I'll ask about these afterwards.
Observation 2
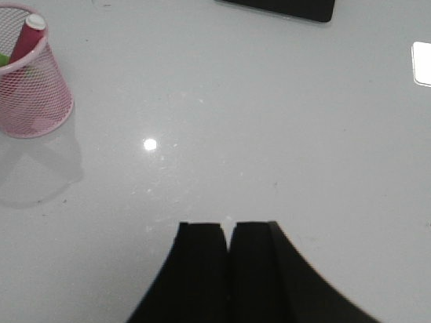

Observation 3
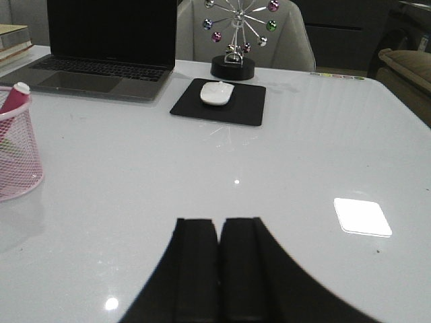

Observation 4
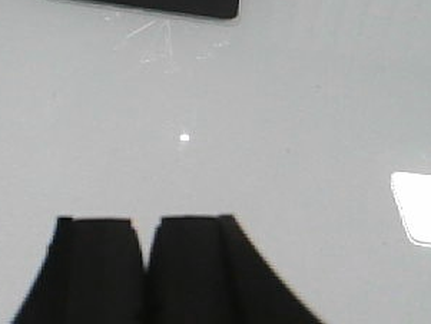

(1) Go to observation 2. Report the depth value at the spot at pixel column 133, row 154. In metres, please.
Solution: 0.394
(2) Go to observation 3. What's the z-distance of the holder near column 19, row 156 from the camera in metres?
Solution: 0.356
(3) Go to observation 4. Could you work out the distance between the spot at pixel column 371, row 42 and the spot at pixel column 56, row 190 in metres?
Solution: 0.299
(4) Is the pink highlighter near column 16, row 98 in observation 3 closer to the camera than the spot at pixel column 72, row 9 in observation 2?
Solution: Yep
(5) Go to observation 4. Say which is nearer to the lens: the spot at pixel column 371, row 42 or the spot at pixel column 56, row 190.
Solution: spot at pixel column 56, row 190
